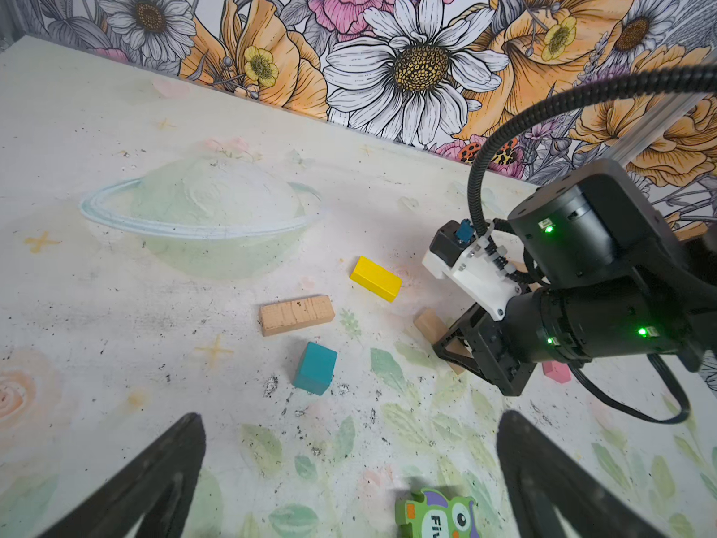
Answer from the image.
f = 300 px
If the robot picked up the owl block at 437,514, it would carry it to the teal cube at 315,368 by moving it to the left in the frame.
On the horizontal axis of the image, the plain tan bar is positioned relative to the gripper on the right.
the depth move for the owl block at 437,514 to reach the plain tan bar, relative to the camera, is farther
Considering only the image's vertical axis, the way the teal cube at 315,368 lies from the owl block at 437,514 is up.
